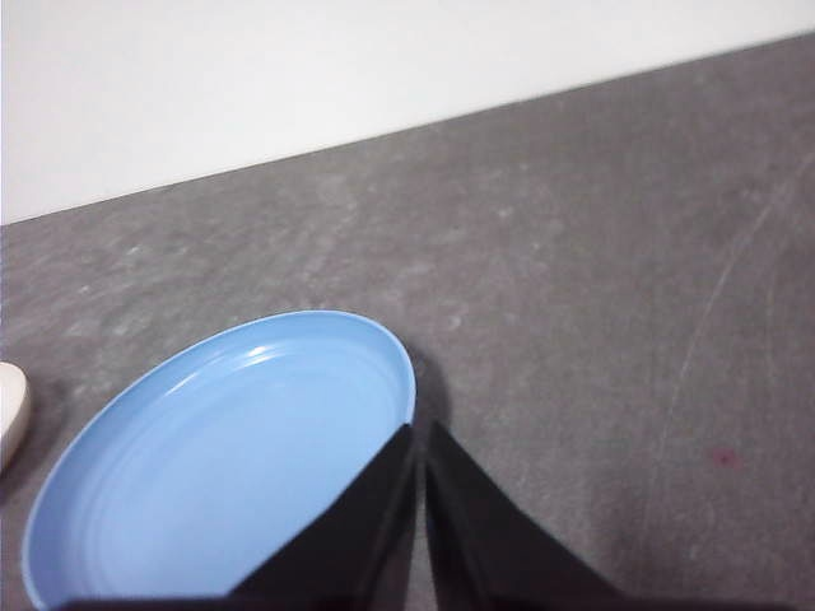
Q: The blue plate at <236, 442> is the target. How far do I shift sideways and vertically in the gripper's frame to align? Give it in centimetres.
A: 9.9 centimetres to the left and 11.1 centimetres down
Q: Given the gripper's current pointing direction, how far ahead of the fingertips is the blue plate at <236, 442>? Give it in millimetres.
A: around 160 millimetres
